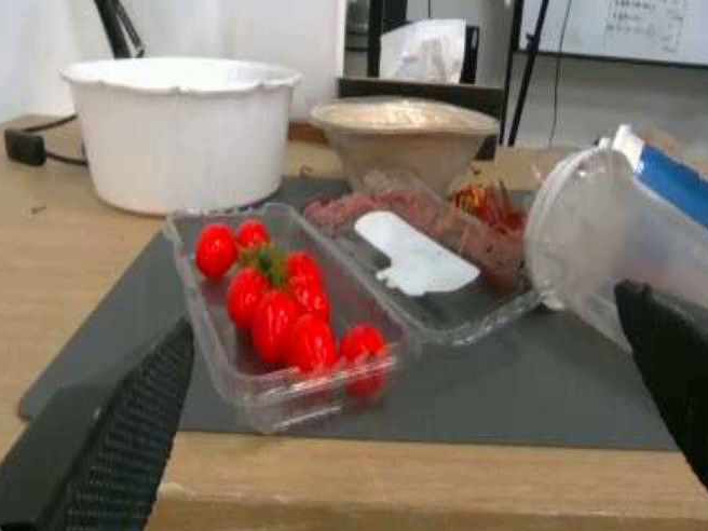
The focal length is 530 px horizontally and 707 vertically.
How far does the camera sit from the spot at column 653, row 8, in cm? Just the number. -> 246.9
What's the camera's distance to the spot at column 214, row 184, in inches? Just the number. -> 18.2
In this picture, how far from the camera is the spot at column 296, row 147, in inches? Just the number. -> 28.5
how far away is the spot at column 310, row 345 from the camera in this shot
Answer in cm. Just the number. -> 25.5
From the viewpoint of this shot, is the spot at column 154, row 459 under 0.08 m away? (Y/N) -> N
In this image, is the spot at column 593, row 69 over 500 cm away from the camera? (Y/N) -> N
